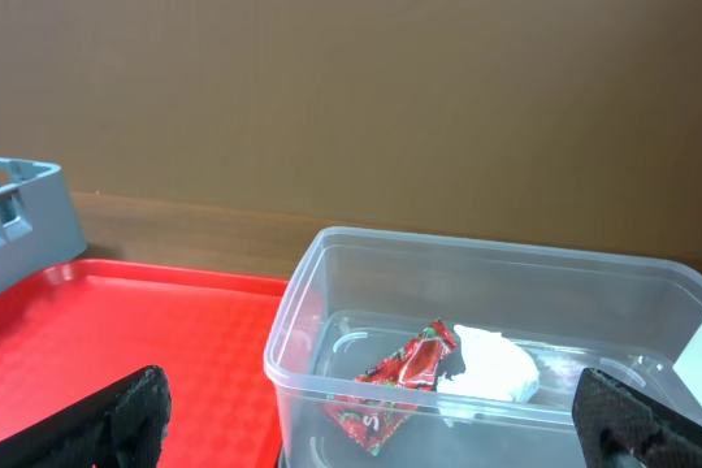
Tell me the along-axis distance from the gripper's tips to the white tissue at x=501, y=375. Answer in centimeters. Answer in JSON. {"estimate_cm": 16.4}
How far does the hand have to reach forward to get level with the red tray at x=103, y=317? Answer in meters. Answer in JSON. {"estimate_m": 0.242}
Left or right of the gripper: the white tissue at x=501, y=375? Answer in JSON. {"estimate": "right"}
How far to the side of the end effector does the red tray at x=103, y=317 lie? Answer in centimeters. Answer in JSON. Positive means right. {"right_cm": -24.7}
